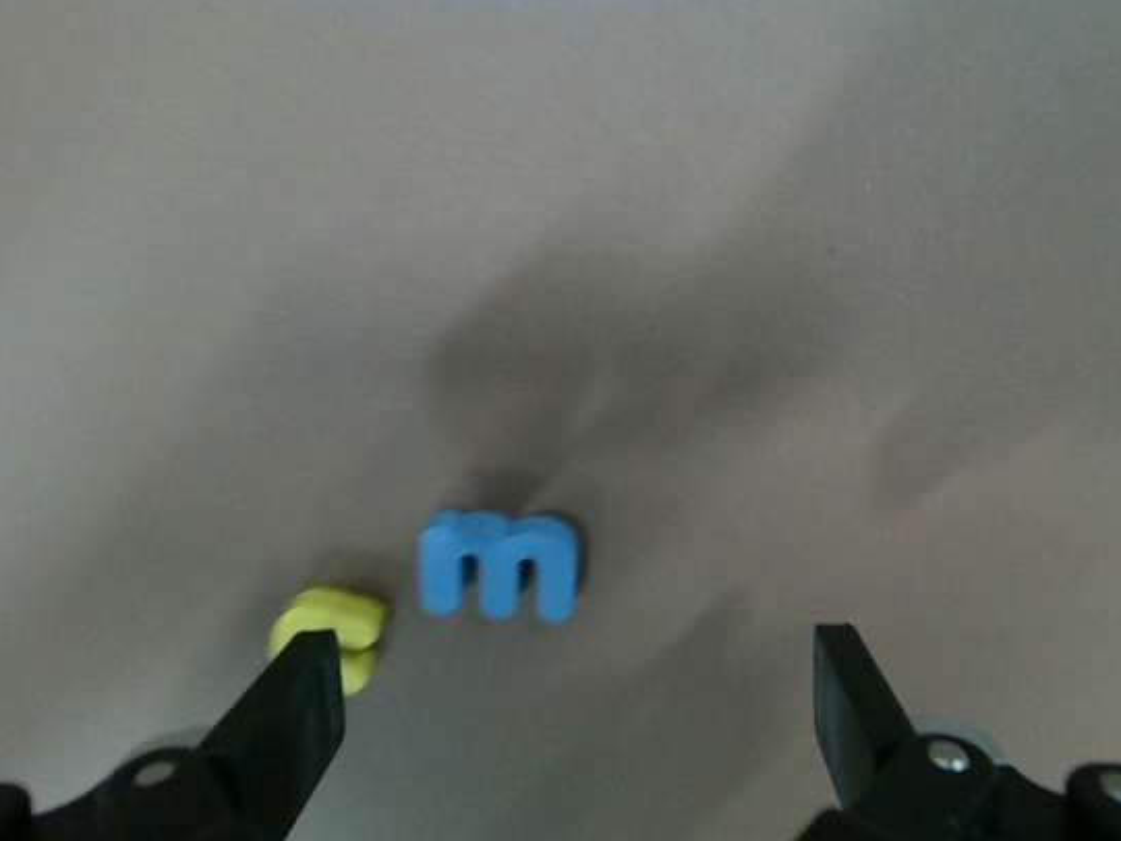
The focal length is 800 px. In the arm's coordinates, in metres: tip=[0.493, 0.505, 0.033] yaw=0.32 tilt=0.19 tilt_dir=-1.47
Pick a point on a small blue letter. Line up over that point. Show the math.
Small blue letter: pixel (483, 539)
Where the gripper would land: (592, 550)
Gap right in the picture ≈ -0.025 m
Gap up in the picture ≈ 0.007 m
Picture right, in the arm's axes = (cos(yaw), sin(yaw)) = (cos(0.32), sin(0.32)) = (0.949, 0.315)
Picture up, in the arm's axes = (-sin(yaw), cos(yaw)) = (-0.315, 0.949)
Move = gap right × picture right + gap up × picture up = -0.025 × (0.949, 0.315) + 0.007 × (-0.315, 0.949) = (-0.026, -0.001) m
Goal = tip + move = (0.493, 0.505) + (-0.026, -0.001) = (0.467, 0.504) m
Length of the move = √((-0.026)² + (-0.001)²) = 0.026 m
Already lined up (within 0.02 m)? 0.026 ≥ 0.02, so no
